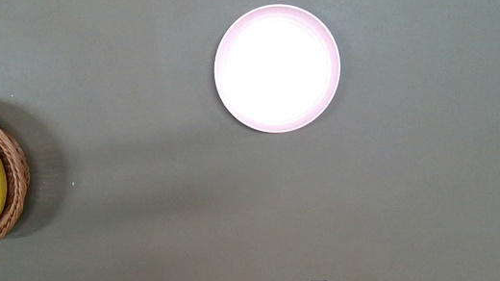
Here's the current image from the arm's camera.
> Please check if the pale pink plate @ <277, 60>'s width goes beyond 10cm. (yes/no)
Yes.
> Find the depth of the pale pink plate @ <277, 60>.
587mm.
